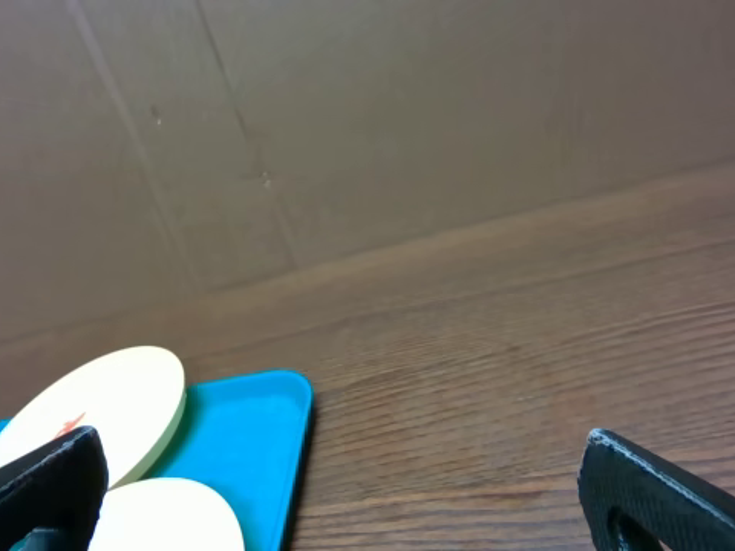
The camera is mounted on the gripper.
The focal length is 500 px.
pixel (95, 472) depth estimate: 8.9 cm
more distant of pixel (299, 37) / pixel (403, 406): pixel (299, 37)
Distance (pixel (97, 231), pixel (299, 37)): 36.7 cm
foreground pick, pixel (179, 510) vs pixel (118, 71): pixel (179, 510)
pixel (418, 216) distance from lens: 60.7 cm
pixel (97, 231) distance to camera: 64.2 cm
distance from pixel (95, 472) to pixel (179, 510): 26.9 cm
